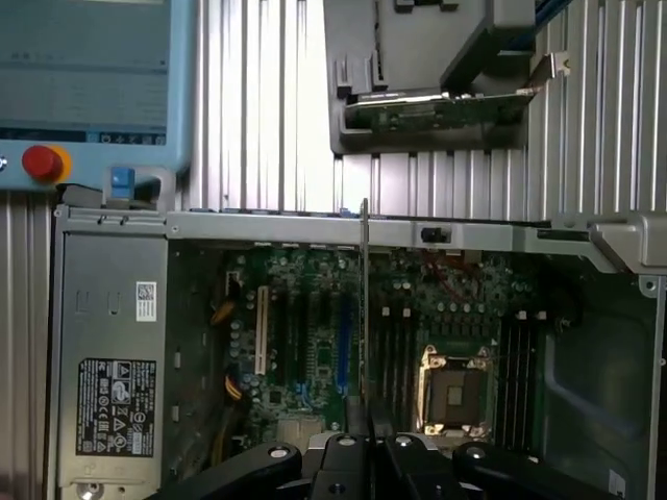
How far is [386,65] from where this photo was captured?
417 mm

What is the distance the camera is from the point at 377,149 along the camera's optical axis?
430 millimetres

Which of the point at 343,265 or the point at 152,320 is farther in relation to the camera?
the point at 343,265

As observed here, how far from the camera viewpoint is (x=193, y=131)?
42.5 cm

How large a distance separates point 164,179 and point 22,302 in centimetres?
25.8

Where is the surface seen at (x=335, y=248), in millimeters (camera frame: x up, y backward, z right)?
(6, -399, 2)

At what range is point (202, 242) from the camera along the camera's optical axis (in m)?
0.302

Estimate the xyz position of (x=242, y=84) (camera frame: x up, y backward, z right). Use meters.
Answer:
(0.178, -0.427, -0.094)

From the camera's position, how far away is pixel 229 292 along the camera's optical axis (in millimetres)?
356

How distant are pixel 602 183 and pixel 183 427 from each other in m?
0.471

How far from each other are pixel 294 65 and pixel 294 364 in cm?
31.0

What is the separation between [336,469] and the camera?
8.7cm

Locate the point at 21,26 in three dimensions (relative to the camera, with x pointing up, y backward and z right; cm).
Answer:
(21.9, -39.0, -29.9)

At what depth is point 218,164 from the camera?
426mm

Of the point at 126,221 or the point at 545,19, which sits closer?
the point at 126,221

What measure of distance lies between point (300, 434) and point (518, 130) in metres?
0.388

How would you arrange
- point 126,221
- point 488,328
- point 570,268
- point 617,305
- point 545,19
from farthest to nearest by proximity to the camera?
point 488,328
point 570,268
point 545,19
point 617,305
point 126,221

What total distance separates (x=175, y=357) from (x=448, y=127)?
0.321 m

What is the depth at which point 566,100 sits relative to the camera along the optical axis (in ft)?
1.432

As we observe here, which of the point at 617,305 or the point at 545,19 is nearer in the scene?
the point at 617,305

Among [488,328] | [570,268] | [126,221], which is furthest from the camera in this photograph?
[488,328]

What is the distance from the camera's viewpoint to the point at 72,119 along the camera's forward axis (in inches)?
15.36

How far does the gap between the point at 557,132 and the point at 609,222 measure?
0.193 meters
